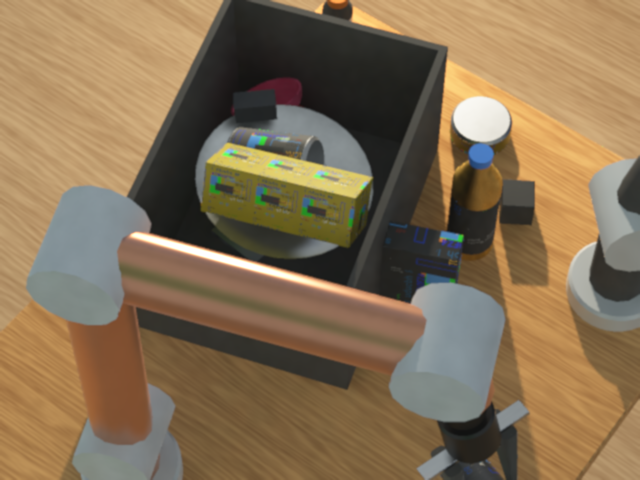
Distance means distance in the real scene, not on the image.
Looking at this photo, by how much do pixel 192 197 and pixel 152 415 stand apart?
0.422m

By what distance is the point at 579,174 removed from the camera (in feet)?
7.459

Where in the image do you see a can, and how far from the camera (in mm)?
(480, 124), 2277 mm

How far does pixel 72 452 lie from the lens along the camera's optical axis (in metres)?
2.045

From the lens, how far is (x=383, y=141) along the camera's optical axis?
230.1 cm

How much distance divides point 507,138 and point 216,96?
40.5 cm

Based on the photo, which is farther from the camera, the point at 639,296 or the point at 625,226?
the point at 639,296

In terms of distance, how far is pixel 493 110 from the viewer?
229.0 centimetres

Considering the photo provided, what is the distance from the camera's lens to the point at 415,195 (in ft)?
7.230

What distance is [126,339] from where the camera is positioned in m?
1.700

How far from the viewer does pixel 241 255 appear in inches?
86.40

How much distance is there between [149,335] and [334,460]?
0.297 metres

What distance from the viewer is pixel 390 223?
202.9cm

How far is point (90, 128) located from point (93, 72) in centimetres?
15.1

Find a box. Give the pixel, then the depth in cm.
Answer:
[286, 194], 197.2 cm

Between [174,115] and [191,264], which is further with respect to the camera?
[174,115]

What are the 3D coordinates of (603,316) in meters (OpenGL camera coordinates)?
(0.362, -0.098, -2.112)

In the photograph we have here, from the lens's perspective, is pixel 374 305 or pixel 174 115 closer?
pixel 374 305

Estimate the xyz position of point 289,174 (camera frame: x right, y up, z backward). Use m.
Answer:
(-0.037, 0.079, -1.986)
